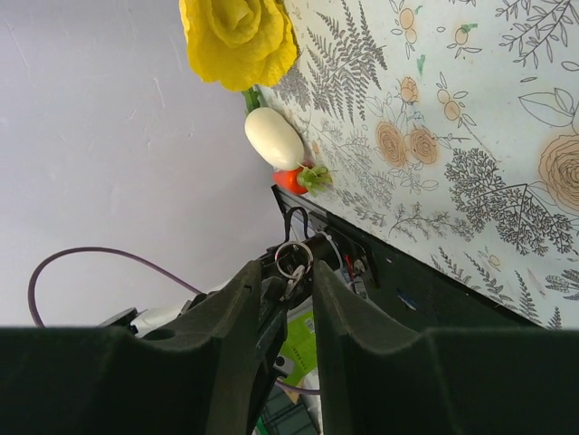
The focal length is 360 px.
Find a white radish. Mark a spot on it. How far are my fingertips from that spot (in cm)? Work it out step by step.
Where the fingertips would meet: pixel (286, 267), depth ≈ 14.9 cm
White radish: pixel (272, 136), depth ≈ 47.5 cm
Forward = object depth − fingertip depth = 47.5 − 14.9 = 32.6 cm
Right of the fingertips ≈ -2.1 cm
Down from the fingertips ≈ -13.3 cm
Straight-line distance = √(forward² + right² + down²) = √(32.6² + (-2.1)² + (-13.3)²) = 35.3 cm
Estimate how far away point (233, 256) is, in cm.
81.9
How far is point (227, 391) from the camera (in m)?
0.07
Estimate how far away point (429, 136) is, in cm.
23.9
